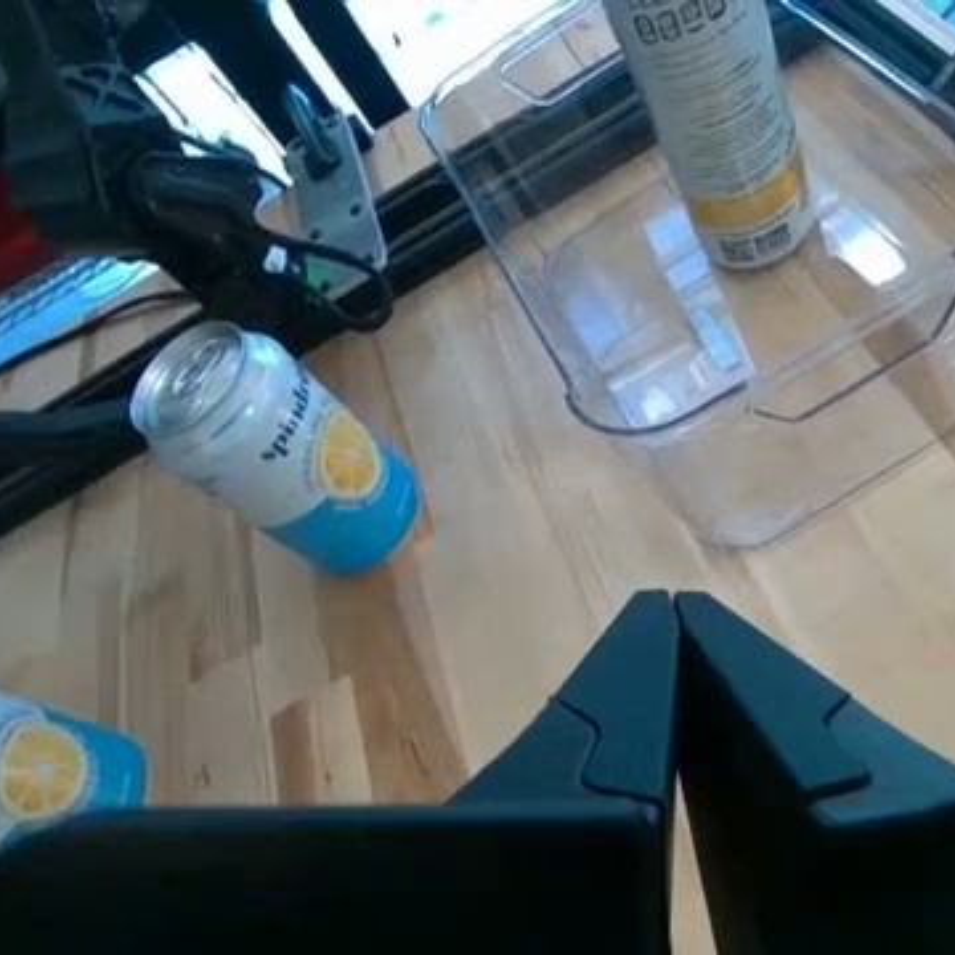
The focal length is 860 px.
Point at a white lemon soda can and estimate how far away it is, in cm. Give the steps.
Pixel: (699, 49)
Endpoints: (660, 142), (786, 94)
Span in pixels = sqrt((786 - 660)^2 + (142 - 94)^2) = 135 px
Real span ≈ 5.5 cm
Depth = focal length * real span / span in pixels = 860 * 5.5 / 135 = 35.0 cm
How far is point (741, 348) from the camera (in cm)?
39.3
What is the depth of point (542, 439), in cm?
41.2
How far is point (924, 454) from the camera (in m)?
0.33
